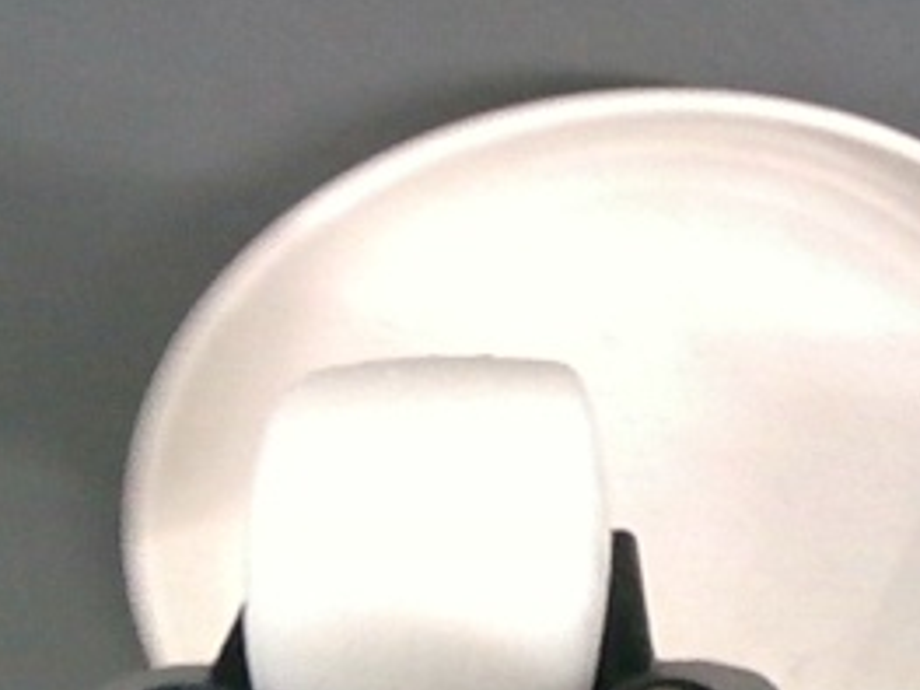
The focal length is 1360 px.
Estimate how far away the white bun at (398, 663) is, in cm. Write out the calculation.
Actual size ≈ 3.3 cm
Opposite edges: (246, 663), (599, 663)
Size in the image = 599 − 246 = 353 px
Depth = focal length × actual size ÷ size in the image = 1360 × 3.3 ÷ 353 = 12.7 cm
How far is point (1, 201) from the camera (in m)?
0.259
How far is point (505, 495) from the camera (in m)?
0.128
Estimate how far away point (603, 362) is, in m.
0.270
